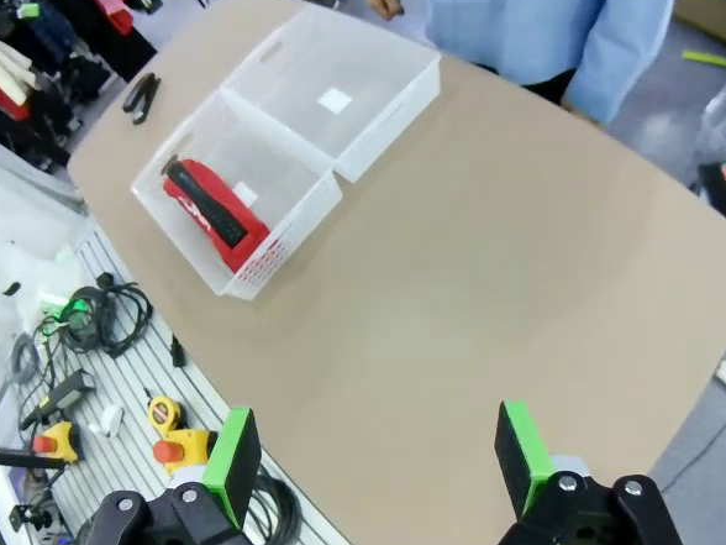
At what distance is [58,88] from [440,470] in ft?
10.629

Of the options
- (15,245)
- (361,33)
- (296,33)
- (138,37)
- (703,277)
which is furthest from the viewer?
(138,37)

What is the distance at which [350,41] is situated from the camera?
67.7 centimetres

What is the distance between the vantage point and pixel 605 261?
47.4 centimetres

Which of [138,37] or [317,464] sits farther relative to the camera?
[138,37]

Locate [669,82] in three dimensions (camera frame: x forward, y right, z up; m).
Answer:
(1.432, 1.261, 0.803)

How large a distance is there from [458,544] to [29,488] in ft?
3.139

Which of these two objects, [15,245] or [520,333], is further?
[15,245]

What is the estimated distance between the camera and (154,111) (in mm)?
820

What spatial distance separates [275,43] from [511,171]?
0.439m

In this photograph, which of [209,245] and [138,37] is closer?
[209,245]

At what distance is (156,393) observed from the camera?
0.761 meters

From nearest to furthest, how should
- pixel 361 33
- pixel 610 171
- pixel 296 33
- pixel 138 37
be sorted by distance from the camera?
pixel 610 171, pixel 361 33, pixel 296 33, pixel 138 37

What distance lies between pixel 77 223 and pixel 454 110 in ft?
6.926

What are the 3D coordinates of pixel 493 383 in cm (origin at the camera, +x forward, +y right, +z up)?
(47.1, 14.3, -12.2)

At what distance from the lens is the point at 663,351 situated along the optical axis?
1.379ft

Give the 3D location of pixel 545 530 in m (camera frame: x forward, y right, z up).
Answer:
(0.085, 0.041, -0.059)

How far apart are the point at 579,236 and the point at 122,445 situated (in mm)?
862

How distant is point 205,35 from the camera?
863mm

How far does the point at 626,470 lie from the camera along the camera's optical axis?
392 mm

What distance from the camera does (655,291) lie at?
0.444 meters

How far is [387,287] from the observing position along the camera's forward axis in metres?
0.545

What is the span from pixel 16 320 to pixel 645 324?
2527mm
